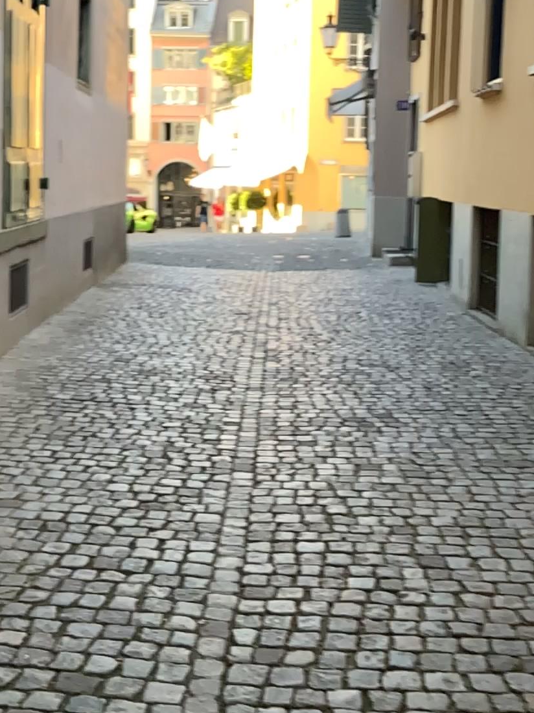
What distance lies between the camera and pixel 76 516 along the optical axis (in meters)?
3.98

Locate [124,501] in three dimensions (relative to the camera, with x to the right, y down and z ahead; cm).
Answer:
(-56, 56, 416)

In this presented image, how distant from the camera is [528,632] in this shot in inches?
122

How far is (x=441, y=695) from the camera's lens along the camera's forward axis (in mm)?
2752

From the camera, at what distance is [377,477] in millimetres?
4501

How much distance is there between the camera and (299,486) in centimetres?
439

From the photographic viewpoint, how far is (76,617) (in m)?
3.16

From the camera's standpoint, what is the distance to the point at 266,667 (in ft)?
9.53

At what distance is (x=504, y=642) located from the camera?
305 cm

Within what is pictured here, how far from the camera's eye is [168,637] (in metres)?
3.06
